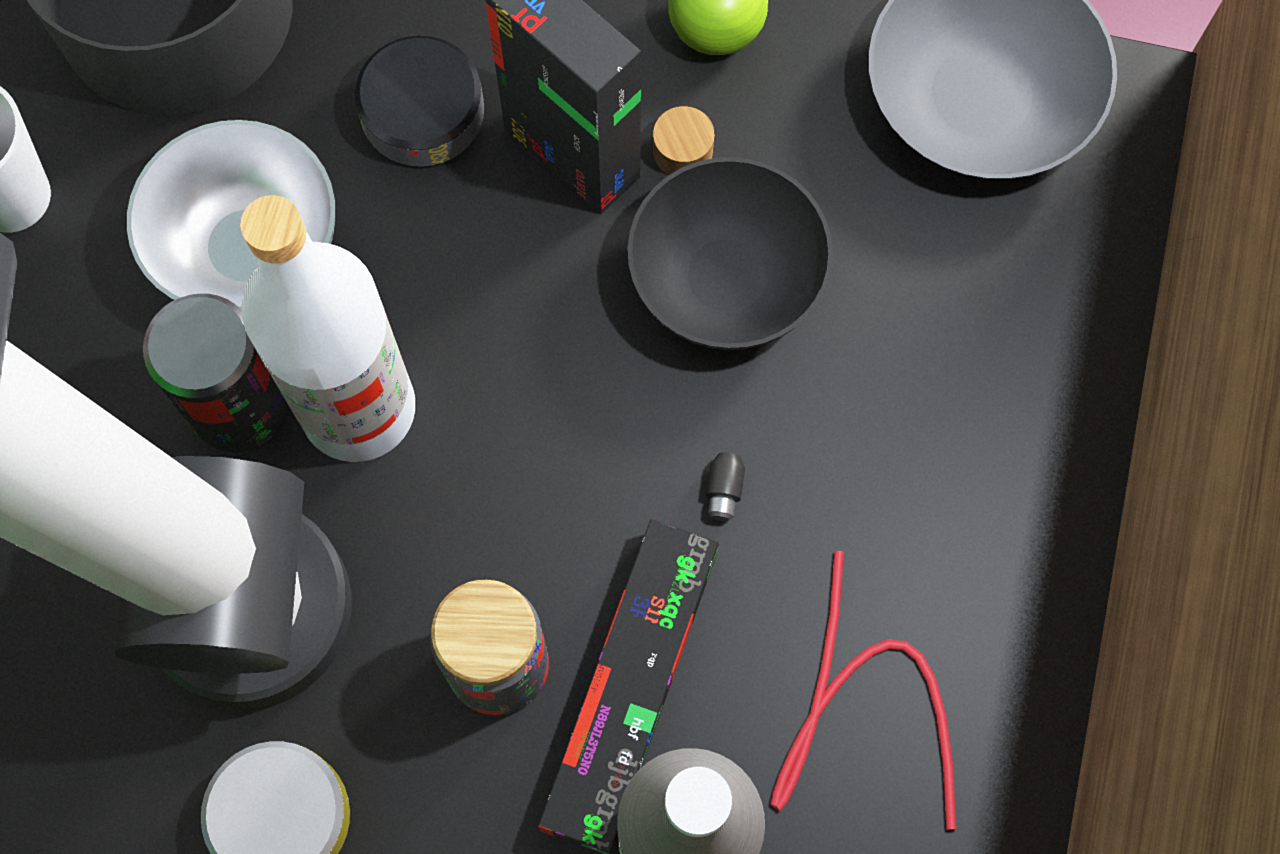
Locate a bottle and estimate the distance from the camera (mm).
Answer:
(324,336), 1004 mm

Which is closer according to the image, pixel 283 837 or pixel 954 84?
pixel 283 837

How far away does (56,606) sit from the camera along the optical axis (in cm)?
116.9

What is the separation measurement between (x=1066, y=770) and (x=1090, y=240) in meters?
0.36

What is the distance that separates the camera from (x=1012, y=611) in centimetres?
117.0

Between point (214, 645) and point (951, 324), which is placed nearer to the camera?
point (214, 645)

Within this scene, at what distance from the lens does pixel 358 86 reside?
1.24 m

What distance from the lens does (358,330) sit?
3.340 feet

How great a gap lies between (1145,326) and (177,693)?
2.203 feet

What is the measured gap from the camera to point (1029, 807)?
1.13 meters

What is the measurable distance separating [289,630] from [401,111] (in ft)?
1.24

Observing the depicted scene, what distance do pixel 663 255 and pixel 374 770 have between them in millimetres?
383

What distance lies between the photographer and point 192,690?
1.12m

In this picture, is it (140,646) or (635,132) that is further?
(635,132)

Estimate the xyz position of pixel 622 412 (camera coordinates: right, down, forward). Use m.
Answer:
(-0.011, -0.009, 1.208)

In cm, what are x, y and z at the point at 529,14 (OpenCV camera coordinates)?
(-6.6, -24.5, 109.4)

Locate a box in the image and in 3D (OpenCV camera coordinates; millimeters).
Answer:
(570, 92), at (-42, -202, 1113)

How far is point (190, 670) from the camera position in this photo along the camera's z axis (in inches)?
42.56

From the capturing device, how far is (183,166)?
122.2 cm
